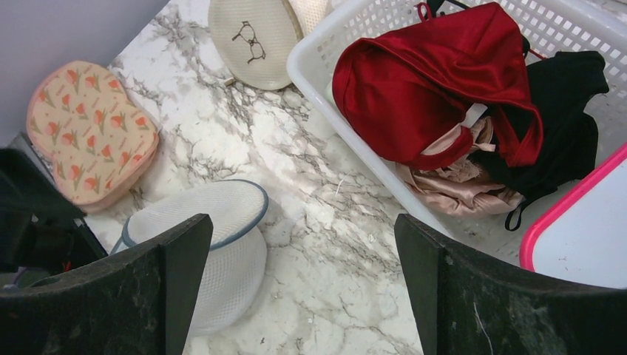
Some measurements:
how far ahead along the gripper direction is the white basket at (563,25)
Answer in mm. Roughly is fine.
Answer:
249 mm
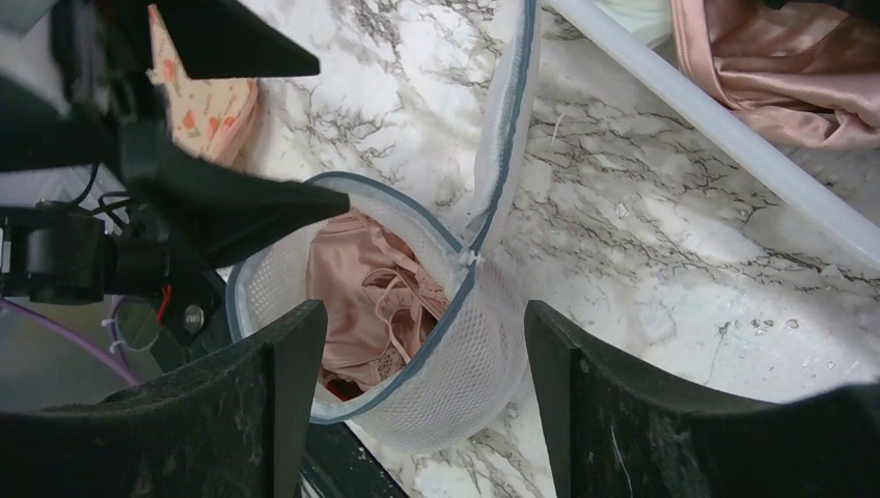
how far ahead along the gripper direction is the bag at (444,396)
Answer in mm. Roughly is fine.
Answer:
20 mm
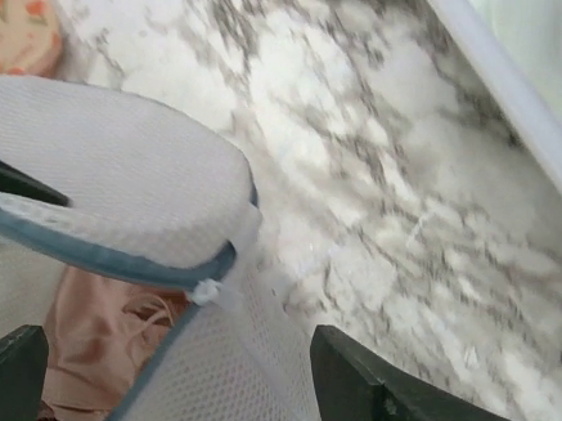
how far ahead along the gripper direction is the marble at (430,252)
Answer in mm. Roughly is fine.
Answer:
126 mm
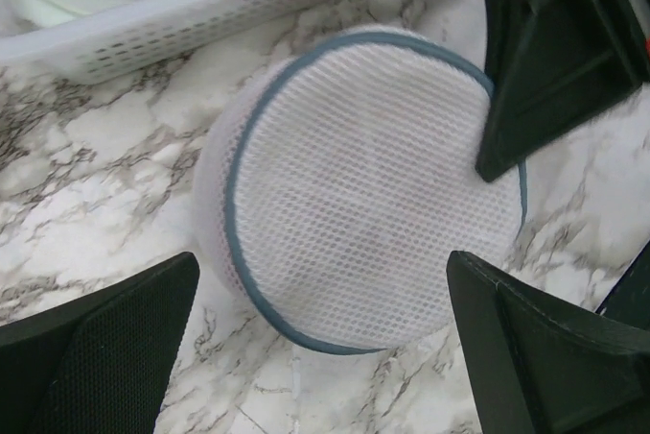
how far ahead along the gripper direction is the white basket at (103,35)
Answer in mm. Roughly is fine.
Answer:
115 mm
